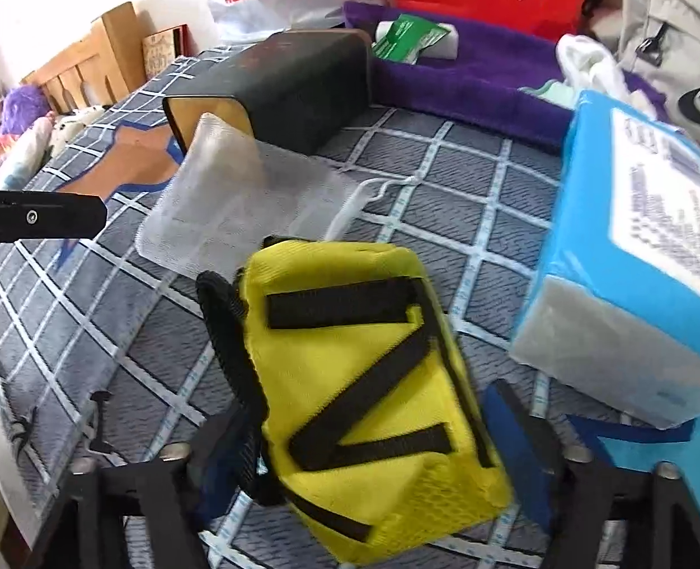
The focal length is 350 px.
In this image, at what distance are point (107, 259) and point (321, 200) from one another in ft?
0.436

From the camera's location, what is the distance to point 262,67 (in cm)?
15.4

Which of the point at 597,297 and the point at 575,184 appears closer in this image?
the point at 597,297

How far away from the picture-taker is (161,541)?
43mm

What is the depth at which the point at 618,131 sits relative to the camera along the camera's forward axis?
0.364ft

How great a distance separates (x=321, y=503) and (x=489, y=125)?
0.750 feet

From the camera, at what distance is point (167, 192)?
0.166 metres

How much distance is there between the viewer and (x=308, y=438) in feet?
0.305

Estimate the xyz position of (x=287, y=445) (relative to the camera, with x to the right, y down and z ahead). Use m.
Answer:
(-0.019, 0.046, 0.092)

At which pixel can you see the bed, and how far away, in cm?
(90, 315), 14.9 cm

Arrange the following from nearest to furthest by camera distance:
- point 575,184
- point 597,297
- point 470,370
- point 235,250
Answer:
point 597,297, point 575,184, point 470,370, point 235,250

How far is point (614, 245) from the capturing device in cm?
7.8

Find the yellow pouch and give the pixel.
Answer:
(370, 405)

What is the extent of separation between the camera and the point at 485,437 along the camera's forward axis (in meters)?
0.090

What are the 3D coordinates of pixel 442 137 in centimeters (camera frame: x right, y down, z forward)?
(5.8, -9.5, 20.1)

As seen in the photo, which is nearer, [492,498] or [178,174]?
[492,498]

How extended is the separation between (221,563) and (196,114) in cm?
20.6

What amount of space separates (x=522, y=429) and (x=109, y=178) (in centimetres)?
31.2

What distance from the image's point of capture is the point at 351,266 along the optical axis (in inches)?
4.43
